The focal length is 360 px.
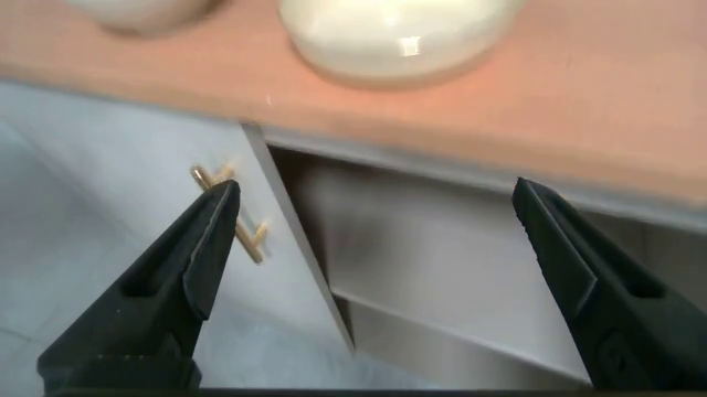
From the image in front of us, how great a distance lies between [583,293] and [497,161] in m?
0.117

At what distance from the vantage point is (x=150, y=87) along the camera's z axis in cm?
30.0

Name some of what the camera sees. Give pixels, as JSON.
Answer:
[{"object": "bowl", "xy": [139, 11]}, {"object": "dish", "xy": [393, 32]}]

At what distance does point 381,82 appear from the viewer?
0.228 m

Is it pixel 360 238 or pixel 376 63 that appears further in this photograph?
pixel 360 238

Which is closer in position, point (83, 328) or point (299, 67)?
point (83, 328)

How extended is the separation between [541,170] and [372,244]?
1.344 ft

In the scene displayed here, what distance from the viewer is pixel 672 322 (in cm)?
7.2

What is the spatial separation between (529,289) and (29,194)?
762 millimetres

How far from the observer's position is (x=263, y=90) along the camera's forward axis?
262 mm

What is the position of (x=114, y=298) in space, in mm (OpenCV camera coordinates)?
(-51, 22, 76)

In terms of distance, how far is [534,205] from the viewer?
0.382ft

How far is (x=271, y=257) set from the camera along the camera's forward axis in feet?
1.653

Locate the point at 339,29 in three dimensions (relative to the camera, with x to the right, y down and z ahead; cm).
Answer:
(-0.7, -10.2, 21.6)

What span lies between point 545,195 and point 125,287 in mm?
122

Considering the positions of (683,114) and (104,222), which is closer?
(683,114)

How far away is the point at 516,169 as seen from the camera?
20.3cm

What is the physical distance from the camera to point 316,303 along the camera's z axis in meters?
0.591
